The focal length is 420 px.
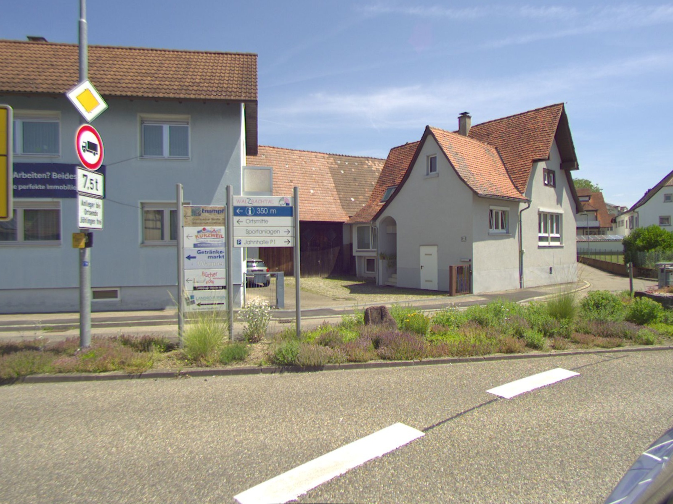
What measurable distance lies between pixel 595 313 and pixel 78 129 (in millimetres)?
8605

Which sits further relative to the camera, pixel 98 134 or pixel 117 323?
pixel 117 323

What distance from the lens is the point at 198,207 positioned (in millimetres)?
6047

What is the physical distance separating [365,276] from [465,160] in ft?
34.0

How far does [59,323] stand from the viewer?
10638 millimetres

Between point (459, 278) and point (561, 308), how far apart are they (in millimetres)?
10950

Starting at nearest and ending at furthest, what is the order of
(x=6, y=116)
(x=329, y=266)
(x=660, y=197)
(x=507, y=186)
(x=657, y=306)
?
(x=6, y=116) → (x=657, y=306) → (x=507, y=186) → (x=329, y=266) → (x=660, y=197)

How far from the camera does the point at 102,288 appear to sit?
12.5 m

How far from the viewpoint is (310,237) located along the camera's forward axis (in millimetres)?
27478

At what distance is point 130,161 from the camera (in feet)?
41.1

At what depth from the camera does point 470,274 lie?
17.9m

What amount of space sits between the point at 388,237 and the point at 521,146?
8170mm

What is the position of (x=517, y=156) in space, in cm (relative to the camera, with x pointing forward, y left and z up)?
(2180, -929, 473)

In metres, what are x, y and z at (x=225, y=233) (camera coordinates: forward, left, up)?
(6.15, 1.66, 0.27)

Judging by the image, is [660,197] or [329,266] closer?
[329,266]

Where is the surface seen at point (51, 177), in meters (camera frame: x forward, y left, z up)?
(12.11, 8.50, 2.15)

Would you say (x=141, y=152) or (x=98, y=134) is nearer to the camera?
(x=98, y=134)

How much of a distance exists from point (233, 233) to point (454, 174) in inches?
564

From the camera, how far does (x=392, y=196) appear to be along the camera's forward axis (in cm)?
2125

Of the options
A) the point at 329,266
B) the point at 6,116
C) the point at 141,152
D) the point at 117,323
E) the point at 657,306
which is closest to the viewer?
the point at 6,116

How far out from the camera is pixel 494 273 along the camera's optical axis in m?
18.7

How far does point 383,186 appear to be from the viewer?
93.7 ft

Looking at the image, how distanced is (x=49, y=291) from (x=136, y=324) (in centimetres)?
355
